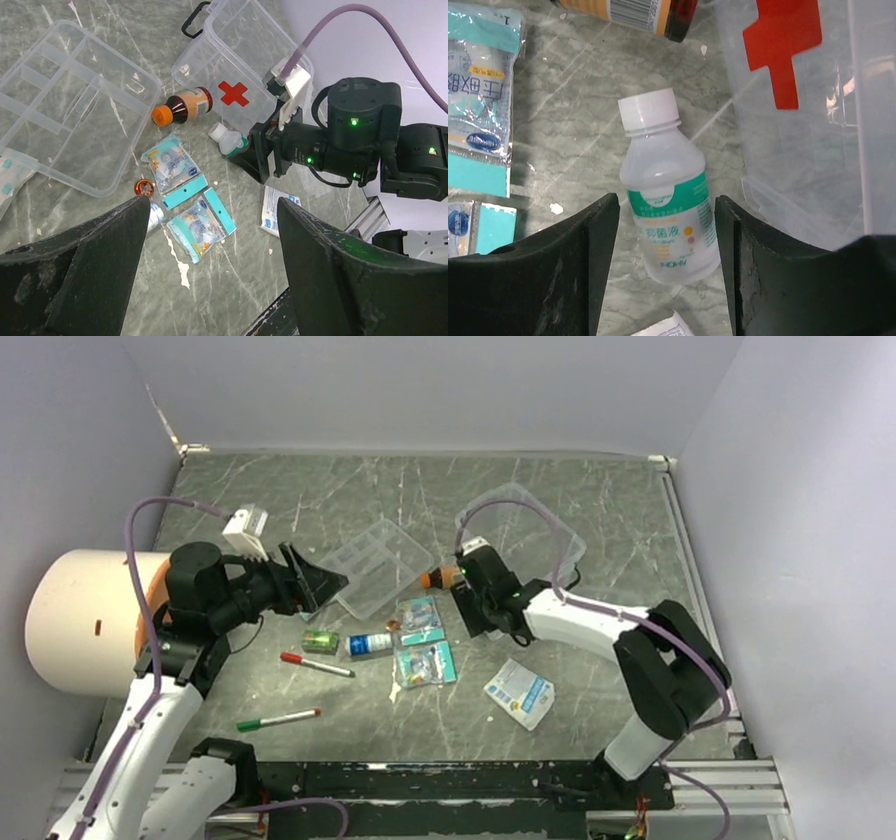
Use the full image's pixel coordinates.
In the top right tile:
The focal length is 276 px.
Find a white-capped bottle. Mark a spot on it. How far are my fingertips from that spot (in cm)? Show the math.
Where the fingertips would meet: pixel (671, 197), depth ≈ 14.9 cm
White-capped bottle: pixel (661, 155), depth ≈ 13.2 cm
Forward = object depth − fingertip depth = 13.2 − 14.9 = -1.7 cm
Right of the fingertips ≈ -0.4 cm
Down from the fingertips ≈ -2.2 cm
Total distance = √(forward² + right² + down²) = √((-1.7)² + (-0.4)² + (-2.2)²) = 2.8 cm
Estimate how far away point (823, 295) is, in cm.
4.5
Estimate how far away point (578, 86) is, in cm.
15.5
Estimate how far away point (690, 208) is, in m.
0.134
